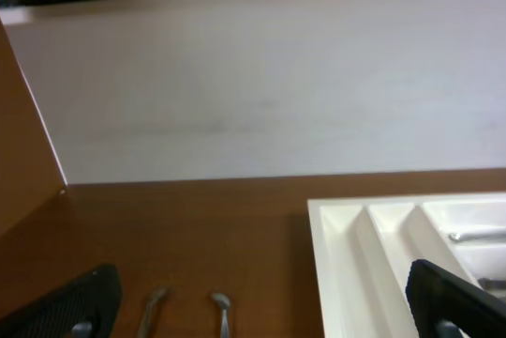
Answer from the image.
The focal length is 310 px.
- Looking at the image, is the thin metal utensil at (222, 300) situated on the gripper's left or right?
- Left, I think.
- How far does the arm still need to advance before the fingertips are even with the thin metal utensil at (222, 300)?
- 21.1 cm ahead.
